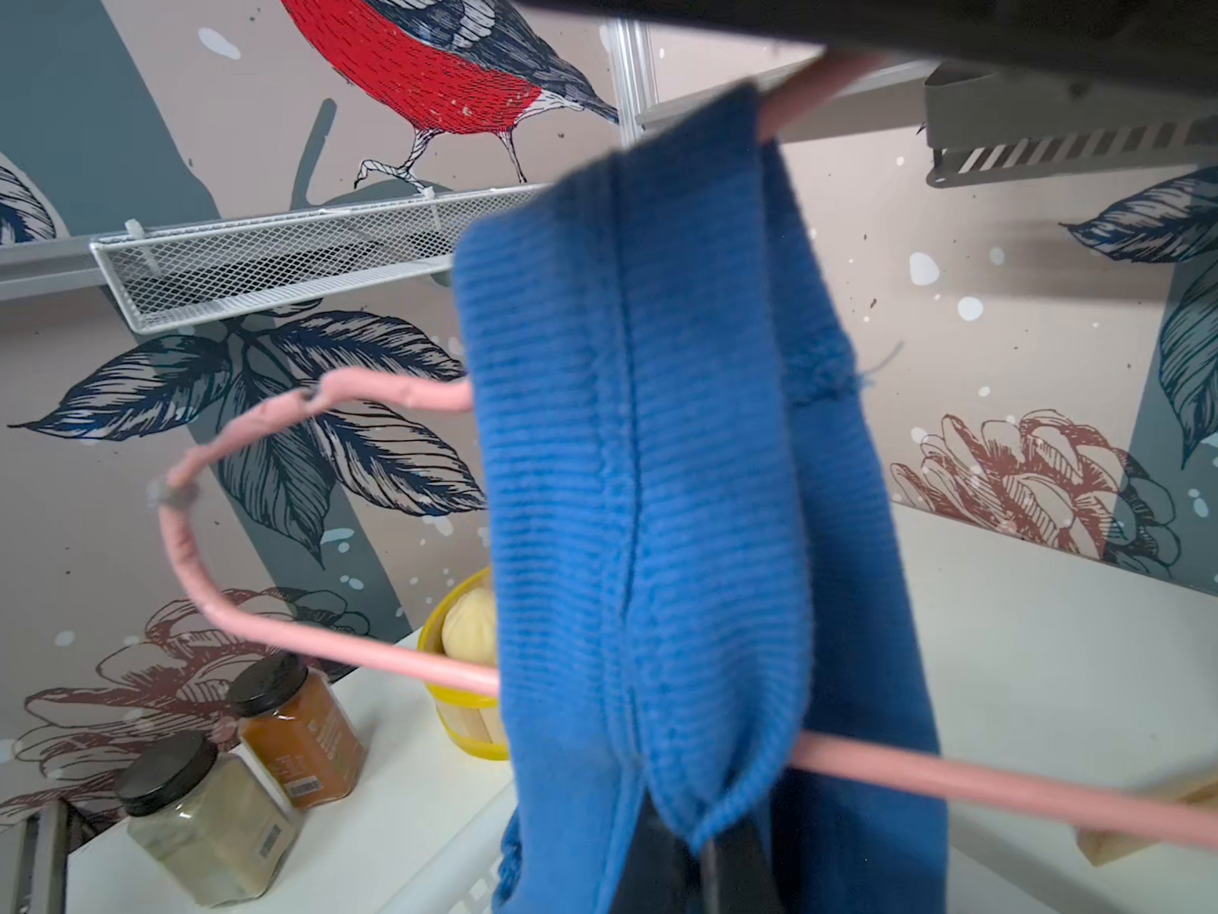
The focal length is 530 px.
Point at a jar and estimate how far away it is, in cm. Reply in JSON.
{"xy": [211, 825], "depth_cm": 31.7}
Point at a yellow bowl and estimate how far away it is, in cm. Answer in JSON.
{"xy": [467, 711], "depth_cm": 39.0}
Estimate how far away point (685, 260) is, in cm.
6.4
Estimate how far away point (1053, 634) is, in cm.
43.0
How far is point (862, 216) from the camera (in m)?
0.57
